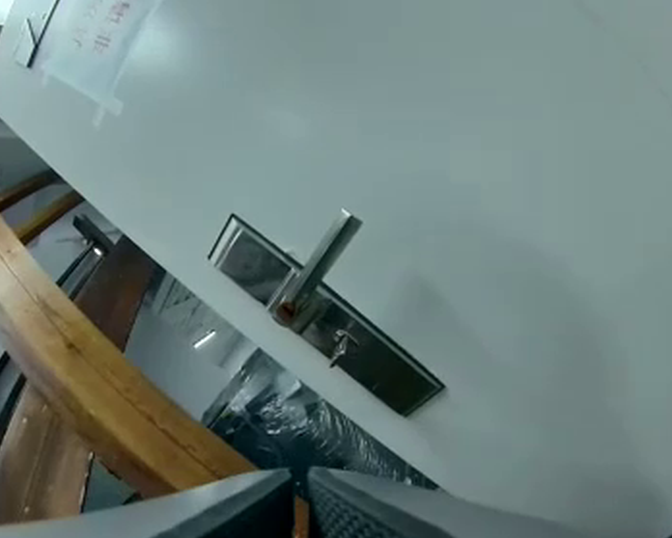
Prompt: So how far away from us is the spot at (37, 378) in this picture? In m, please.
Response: About 0.407m

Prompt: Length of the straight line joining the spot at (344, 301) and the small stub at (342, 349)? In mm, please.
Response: About 61mm

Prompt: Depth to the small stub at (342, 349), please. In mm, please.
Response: About 348mm

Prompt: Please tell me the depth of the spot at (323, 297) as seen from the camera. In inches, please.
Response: About 13.3in

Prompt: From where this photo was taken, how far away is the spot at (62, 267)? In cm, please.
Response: About 221.7cm

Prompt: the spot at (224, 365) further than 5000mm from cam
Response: No

